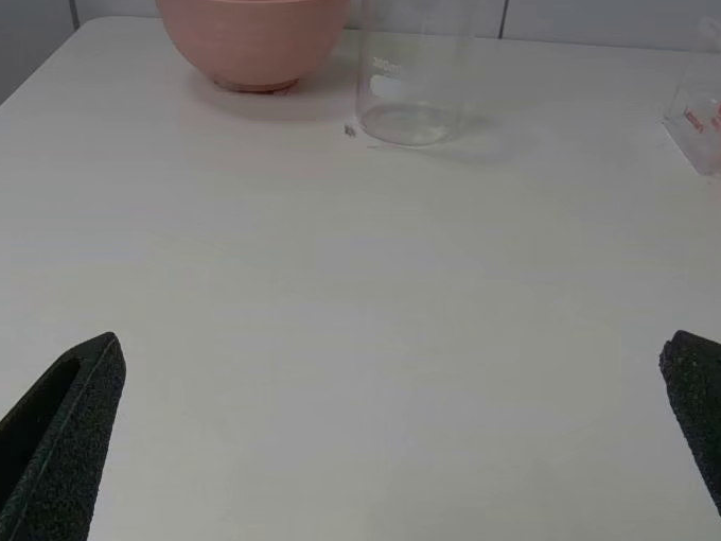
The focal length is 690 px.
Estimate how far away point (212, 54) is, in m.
0.478
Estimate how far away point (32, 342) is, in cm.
31.2
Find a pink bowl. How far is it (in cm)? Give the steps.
Location: (258, 41)
Edges: (175, 45), (333, 45)
Size in pixels = 333 - 175 = 158 px
Physical size ~ 11.2 cm
Depth = focal length * physical size / size in pixels = 690 * 11.2 / 158 = 48.9 cm
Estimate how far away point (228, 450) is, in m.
0.272
